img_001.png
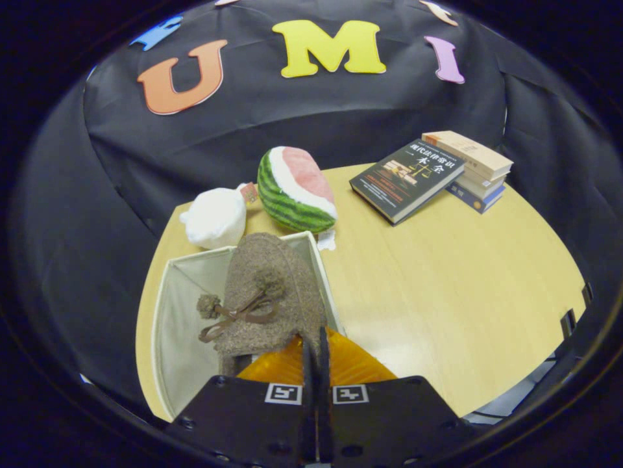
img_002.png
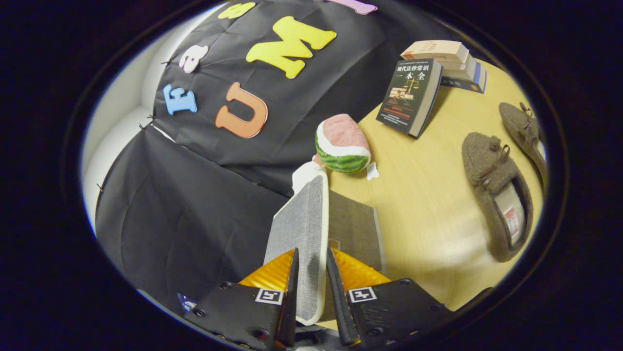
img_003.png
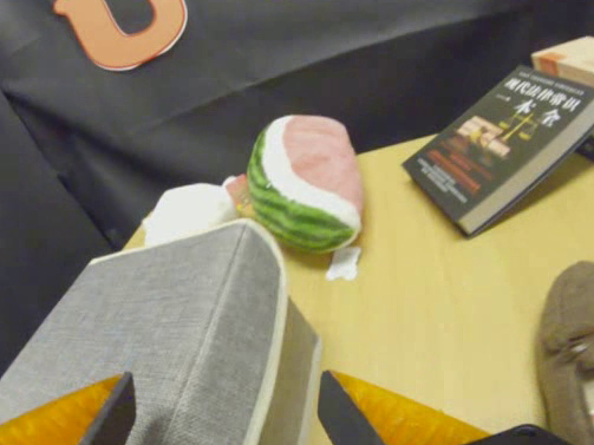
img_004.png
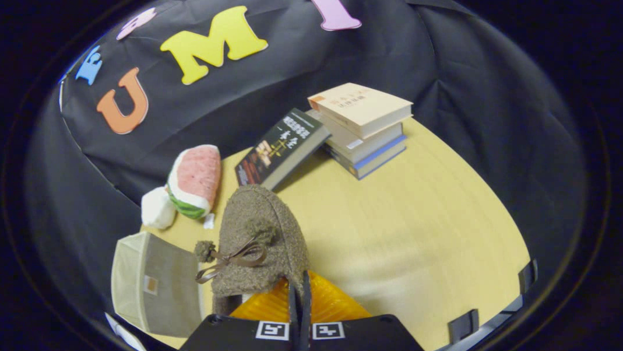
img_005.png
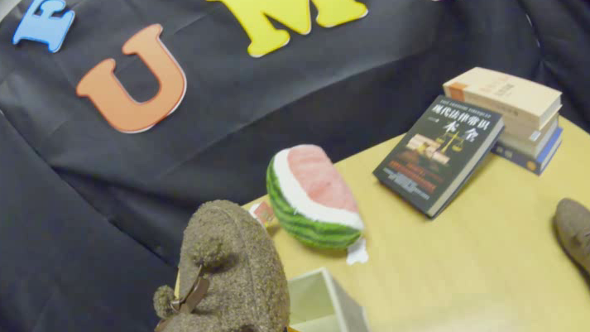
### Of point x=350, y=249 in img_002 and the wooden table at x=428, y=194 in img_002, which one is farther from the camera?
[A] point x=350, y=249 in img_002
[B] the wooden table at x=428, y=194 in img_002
B

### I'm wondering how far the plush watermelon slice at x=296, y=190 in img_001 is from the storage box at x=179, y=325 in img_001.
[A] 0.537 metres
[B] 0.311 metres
B

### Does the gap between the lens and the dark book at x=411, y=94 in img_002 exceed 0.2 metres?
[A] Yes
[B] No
A

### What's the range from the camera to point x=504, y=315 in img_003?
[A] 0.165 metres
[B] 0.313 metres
B

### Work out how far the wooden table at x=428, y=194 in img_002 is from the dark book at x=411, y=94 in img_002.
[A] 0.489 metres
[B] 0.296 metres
B

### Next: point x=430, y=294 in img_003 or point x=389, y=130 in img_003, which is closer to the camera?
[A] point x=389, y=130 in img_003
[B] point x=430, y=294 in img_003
B

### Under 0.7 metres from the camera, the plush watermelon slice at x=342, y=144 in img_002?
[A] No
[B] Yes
B

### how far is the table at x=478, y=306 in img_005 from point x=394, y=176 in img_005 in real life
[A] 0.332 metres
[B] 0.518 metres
A

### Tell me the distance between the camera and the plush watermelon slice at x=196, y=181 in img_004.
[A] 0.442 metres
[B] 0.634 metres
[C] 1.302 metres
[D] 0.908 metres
A

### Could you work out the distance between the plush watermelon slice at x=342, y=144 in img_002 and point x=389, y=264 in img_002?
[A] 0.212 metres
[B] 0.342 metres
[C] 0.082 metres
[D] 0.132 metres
B

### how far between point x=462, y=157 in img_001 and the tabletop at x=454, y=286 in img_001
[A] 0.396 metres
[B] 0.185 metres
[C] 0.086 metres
A

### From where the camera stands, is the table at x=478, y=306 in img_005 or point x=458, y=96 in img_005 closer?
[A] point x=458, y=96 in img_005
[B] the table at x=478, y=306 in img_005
B

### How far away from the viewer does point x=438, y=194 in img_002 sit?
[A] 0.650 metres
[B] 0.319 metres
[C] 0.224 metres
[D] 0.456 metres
C

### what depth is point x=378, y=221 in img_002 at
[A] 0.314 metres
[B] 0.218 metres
A

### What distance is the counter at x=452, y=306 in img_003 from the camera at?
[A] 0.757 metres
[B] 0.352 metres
B

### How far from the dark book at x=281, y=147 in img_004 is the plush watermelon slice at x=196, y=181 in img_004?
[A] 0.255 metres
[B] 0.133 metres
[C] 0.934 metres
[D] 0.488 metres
A

